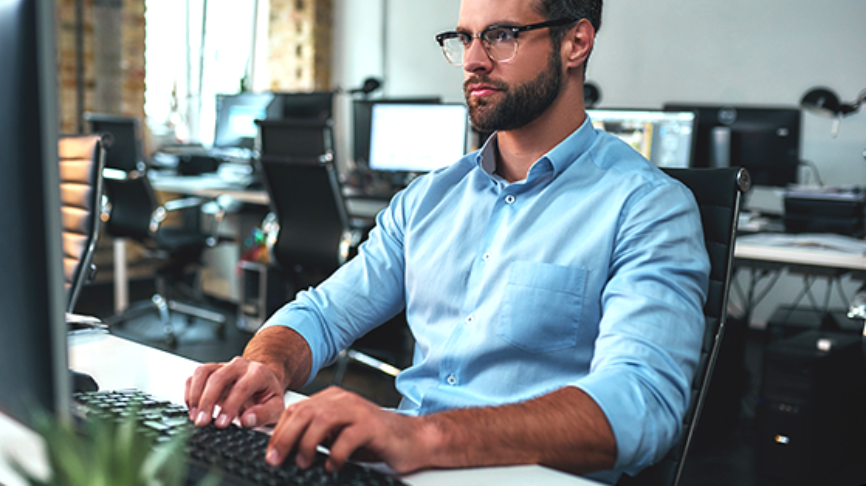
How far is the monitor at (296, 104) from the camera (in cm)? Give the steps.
Opposite edges: (267, 105), (332, 107)
True size ≈ 36.6 cm
Size in pixels = √((332 - 267)² + (107 - 105)²) = 65 px
Focal length ≈ 780 px
Distance from the camera = focal length × true size / size in pixels = 780 × 36.6 / 65 = 439.2 cm
